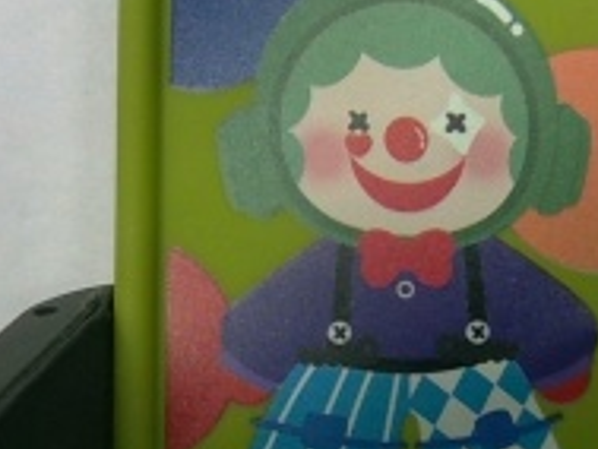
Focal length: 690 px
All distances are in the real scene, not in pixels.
How far apart, point to point, are point (216, 216) and point (257, 384)?
2.1 cm.
What's the camera depth reading for point (74, 273)?
10.4 cm.
Point (482, 61) nearer to the lens than point (4, 7)? (Y/N)
Y.
Please tell me the depth of point (276, 156) as seen from the camera.
8.5 cm.
